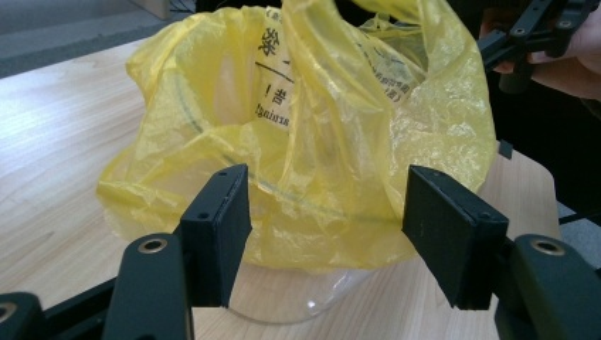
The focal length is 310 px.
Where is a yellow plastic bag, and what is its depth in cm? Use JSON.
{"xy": [326, 102], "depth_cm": 14.2}
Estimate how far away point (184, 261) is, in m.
0.071
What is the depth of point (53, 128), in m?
0.288
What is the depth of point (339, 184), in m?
0.140
